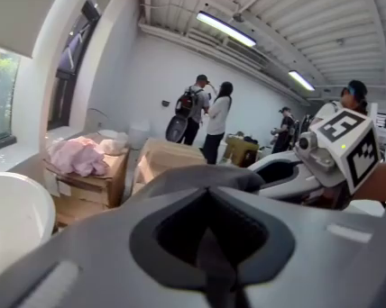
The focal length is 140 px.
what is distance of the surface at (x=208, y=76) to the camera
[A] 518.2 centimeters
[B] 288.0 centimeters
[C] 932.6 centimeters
[B]

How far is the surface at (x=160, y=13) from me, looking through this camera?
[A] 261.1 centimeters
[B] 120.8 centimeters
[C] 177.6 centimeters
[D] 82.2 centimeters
[C]

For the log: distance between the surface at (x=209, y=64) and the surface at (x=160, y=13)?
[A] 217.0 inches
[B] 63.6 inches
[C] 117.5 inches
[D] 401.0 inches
[B]

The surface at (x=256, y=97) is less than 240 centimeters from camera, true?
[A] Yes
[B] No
[B]

